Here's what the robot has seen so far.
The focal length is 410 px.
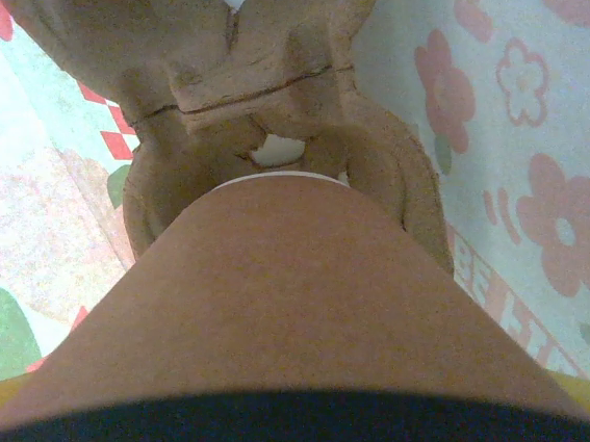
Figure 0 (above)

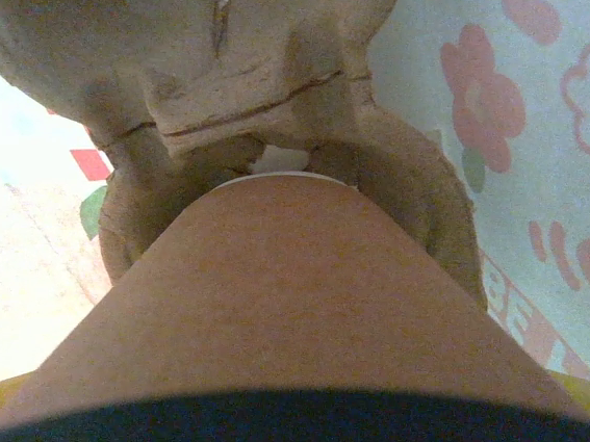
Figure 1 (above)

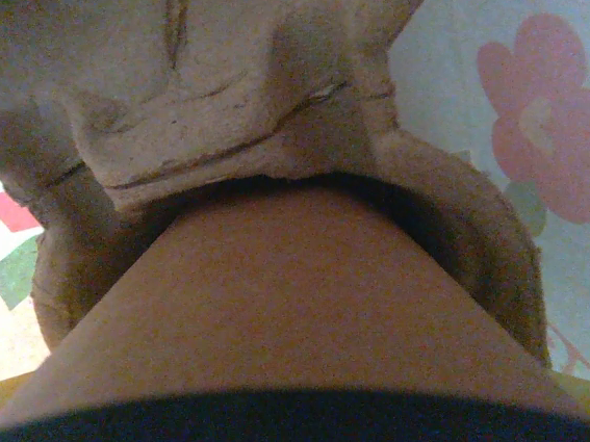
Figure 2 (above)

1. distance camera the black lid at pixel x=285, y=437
0.037 metres
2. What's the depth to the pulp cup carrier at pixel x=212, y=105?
0.071 metres
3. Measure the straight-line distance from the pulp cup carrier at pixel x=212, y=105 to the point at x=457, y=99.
0.066 metres
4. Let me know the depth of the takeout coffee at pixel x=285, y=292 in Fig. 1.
0.065 metres
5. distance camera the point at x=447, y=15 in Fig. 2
0.096 metres
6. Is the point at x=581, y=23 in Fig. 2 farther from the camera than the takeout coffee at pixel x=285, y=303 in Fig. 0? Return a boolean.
true
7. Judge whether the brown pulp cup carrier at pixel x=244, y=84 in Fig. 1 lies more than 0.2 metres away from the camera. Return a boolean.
false
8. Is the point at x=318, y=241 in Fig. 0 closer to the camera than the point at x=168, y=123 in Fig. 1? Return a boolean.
true
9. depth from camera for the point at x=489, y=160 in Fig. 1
0.145 metres
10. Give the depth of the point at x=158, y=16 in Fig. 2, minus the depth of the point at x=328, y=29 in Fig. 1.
-0.031 metres
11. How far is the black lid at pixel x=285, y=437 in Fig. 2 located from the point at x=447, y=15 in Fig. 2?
0.097 metres
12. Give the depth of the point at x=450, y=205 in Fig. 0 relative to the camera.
0.180 metres
